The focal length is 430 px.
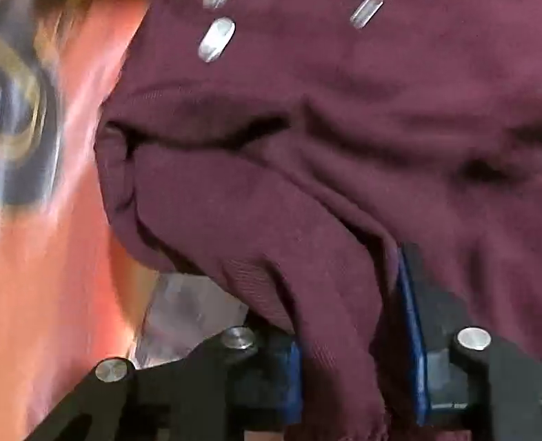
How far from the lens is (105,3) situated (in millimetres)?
278

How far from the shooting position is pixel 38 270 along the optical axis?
0.221 metres

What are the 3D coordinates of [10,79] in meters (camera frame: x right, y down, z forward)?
(-0.182, -0.084, 0.237)

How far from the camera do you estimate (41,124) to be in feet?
0.809

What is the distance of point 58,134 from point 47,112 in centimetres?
2.0

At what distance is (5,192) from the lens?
22.9 cm

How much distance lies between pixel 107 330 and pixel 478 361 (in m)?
0.199

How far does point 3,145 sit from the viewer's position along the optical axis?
0.232 m

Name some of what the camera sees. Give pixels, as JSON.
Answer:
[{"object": "maroon sweater", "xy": [392, 66]}]

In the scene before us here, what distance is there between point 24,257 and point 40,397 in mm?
79

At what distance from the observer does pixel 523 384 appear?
0.062 meters

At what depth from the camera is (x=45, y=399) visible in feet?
0.631

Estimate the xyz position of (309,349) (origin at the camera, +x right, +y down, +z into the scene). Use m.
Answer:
(0.008, 0.029, 0.093)

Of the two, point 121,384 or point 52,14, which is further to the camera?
point 52,14

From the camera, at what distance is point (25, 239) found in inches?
8.86

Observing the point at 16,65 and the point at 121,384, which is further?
the point at 16,65

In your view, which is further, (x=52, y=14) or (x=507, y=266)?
(x=52, y=14)

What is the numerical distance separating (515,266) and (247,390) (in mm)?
144
